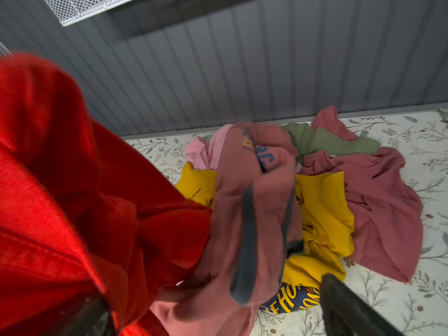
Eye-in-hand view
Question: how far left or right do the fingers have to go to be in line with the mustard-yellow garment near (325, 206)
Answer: 17.4 cm to the right

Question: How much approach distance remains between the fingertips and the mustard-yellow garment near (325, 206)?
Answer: 20.2 cm

